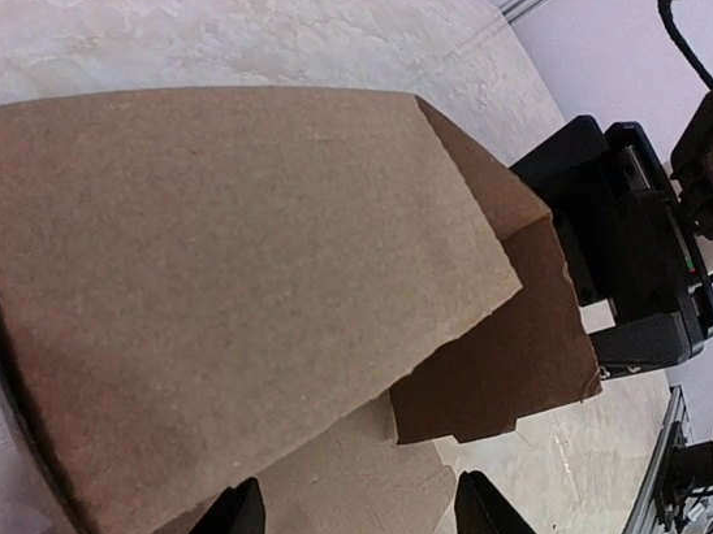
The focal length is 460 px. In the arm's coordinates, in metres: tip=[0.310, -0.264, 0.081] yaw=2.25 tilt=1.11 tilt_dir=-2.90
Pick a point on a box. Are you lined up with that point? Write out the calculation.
Box: at (208, 269)
Spot straight below the gripper: (224, 491)
Offset right in the picture: about -0.048 m
Offset up in the picture: about 0.033 m
Picture right, in the arm's axes = (cos(yaw), sin(yaw)) = (cos(2.25), sin(2.25)) = (-0.628, 0.778)
Picture up, in the arm's axes = (-sin(yaw), cos(yaw)) = (-0.778, -0.628)
Move = offset right * picture right + offset up * picture up = -0.048 * (-0.628, 0.778) + 0.033 * (-0.778, -0.628) = (0.004, -0.058) m
Goal = tip + move = (0.310, -0.264) + (0.004, -0.058) = (0.314, -0.322) m
Distance to move = sqrt(0.004^2 + (-0.058)^2) = 0.058 m
Lined up (within 0.02 m)? 0.058 >= 0.02, so no
